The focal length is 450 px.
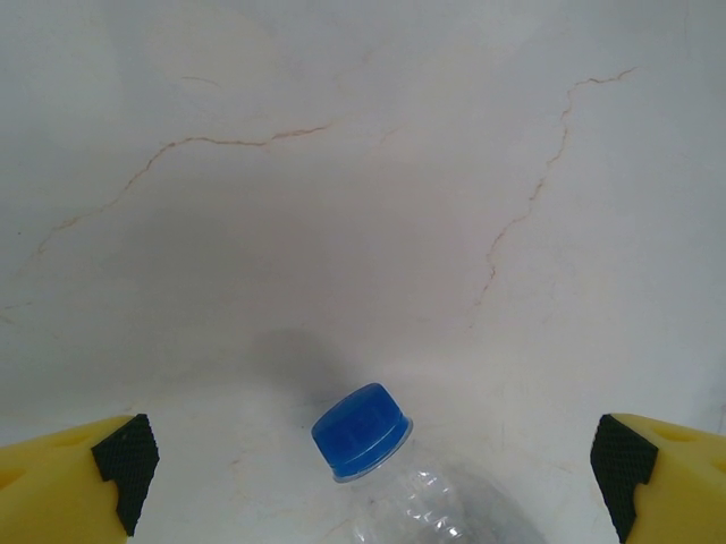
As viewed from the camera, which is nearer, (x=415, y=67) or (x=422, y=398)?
(x=422, y=398)

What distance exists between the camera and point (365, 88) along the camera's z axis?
0.222 m

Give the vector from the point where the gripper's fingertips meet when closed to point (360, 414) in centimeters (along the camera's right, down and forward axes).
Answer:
(-0.3, 1.1, 4.9)

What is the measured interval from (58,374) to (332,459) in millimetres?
98

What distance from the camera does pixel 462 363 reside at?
20.3cm

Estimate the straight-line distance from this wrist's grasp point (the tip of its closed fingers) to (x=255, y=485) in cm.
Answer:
9.2

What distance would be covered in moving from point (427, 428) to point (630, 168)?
20.8 centimetres

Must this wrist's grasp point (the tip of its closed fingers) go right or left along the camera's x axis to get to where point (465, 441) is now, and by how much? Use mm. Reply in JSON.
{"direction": "right", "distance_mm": 43}

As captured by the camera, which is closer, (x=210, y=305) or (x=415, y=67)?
(x=210, y=305)

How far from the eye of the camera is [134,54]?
0.187 m

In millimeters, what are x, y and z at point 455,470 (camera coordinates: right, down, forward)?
(39, 85, 189)

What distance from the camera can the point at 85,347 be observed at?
0.511 feet

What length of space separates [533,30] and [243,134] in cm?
19.9

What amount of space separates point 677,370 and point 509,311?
11.3 centimetres

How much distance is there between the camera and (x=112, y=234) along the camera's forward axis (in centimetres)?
16.8

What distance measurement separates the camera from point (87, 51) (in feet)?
0.594

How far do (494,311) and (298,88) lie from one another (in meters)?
0.141

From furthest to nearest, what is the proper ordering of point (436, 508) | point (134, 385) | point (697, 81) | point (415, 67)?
point (697, 81) > point (415, 67) > point (436, 508) > point (134, 385)

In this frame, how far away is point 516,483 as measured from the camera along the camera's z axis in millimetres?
198

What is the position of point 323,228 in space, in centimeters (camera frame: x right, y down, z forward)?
(-1.7, -1.9, 19.7)

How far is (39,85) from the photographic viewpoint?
172 mm

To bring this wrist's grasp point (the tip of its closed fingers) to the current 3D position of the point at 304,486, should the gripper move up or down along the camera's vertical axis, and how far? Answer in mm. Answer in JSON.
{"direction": "down", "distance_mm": 47}

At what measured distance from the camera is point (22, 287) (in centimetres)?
15.4

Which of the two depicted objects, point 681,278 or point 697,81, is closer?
point 681,278

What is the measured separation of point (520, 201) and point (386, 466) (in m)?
0.150

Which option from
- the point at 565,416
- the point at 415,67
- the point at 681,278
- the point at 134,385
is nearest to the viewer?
the point at 134,385

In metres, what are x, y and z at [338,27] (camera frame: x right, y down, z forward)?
(-0.013, -0.124, 0.226)
